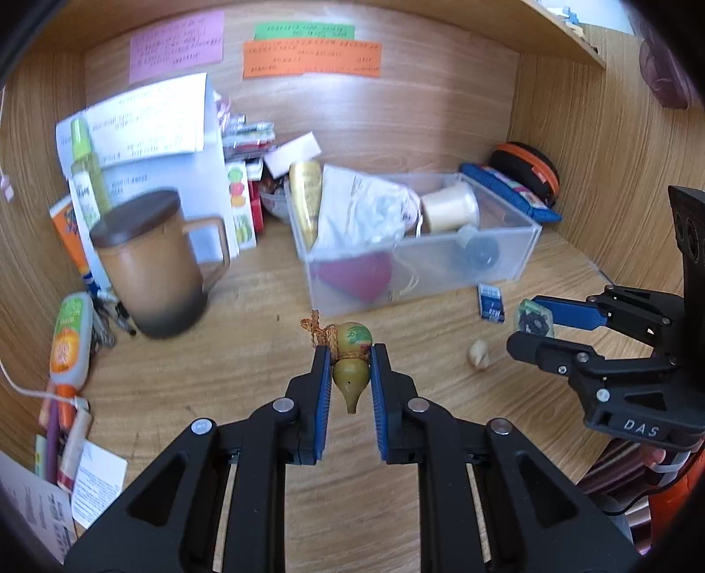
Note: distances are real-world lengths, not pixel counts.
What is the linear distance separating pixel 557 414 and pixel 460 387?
9.7 cm

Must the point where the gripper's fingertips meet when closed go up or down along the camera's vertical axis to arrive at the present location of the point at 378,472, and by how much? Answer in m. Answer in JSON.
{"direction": "down", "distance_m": 0.083}

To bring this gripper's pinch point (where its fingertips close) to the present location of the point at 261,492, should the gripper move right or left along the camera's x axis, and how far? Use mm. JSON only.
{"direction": "left", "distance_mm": 20}

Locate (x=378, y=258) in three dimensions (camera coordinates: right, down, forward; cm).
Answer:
(2.0, -2.1, 20.8)

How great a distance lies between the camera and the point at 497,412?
16.9 cm

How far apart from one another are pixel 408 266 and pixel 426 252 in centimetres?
2.0

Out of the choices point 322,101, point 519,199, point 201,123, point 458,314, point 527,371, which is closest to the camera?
point 201,123

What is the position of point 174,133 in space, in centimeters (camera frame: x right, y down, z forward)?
(-15.4, -13.1, 16.9)

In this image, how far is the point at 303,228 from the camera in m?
0.280

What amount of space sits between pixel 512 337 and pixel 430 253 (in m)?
0.107

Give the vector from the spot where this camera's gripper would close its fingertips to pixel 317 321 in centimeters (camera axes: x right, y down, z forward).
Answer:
(-1.9, -1.6, 1.3)

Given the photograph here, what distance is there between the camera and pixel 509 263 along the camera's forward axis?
27.1 centimetres

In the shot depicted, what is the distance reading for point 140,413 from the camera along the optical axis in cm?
14.7

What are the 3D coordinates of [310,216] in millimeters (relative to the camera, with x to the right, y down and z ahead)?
(-44, -73, 278)

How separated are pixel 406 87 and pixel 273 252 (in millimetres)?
346

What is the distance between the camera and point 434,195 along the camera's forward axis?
319 mm

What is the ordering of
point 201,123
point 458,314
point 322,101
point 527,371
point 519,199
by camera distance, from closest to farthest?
point 201,123 → point 527,371 → point 458,314 → point 322,101 → point 519,199

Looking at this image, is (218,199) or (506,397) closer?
(506,397)

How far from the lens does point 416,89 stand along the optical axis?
363 millimetres

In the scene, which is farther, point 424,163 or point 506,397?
point 424,163

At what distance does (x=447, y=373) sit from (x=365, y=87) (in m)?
0.411

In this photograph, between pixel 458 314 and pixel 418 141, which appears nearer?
pixel 458 314

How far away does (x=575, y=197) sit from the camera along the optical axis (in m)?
0.351

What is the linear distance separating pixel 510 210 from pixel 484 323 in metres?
0.147

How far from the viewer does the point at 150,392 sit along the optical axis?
163mm

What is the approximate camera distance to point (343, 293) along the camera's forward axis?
0.226 meters

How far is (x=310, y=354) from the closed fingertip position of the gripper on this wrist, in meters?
0.089
